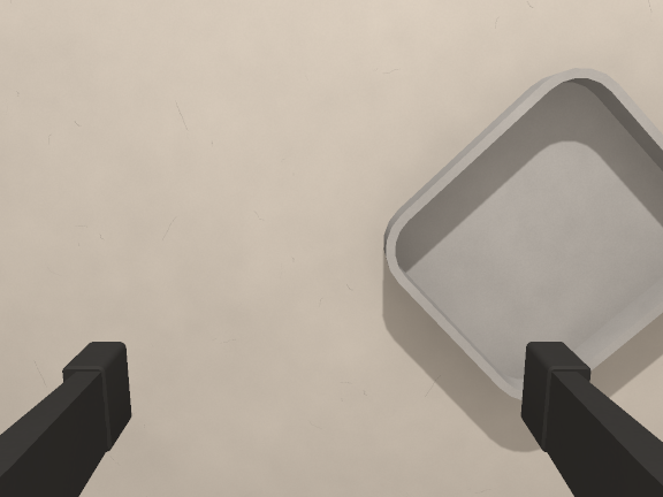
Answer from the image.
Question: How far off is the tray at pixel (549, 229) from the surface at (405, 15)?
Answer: 124 millimeters

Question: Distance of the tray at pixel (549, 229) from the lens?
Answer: 300 millimeters

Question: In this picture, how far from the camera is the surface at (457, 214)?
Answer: 300 millimeters

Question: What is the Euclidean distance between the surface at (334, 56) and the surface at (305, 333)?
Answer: 139 millimeters

